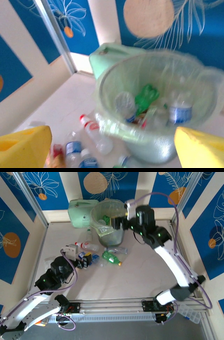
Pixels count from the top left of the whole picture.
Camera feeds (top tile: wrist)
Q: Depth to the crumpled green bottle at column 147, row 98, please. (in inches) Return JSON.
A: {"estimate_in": 18.1}
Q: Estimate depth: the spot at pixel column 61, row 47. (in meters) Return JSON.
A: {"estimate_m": 0.799}
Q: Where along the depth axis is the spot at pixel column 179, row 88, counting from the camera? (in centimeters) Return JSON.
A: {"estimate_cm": 42.0}
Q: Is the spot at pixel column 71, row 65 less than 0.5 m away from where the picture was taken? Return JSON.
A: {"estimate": false}
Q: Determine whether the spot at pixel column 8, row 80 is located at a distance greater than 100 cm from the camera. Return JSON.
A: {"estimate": false}
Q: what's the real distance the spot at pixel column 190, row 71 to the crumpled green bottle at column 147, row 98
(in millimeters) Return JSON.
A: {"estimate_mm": 158}
